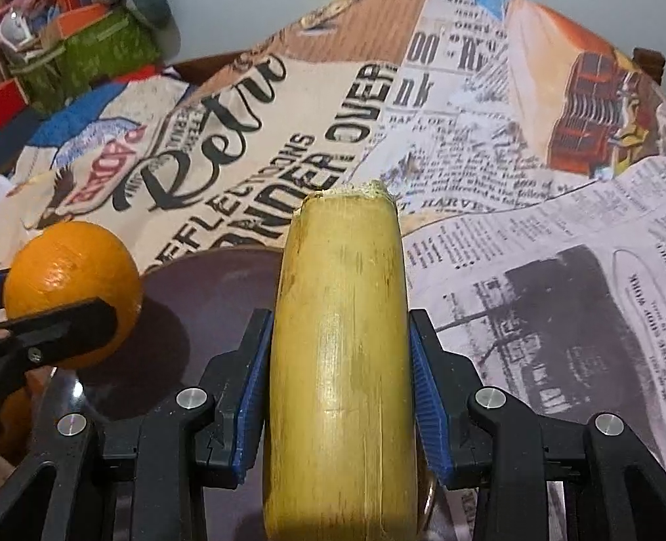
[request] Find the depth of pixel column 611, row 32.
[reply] 96.5 centimeters
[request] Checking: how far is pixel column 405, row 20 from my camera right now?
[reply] 42.0 centimeters
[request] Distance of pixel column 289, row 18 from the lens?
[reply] 126.9 centimeters
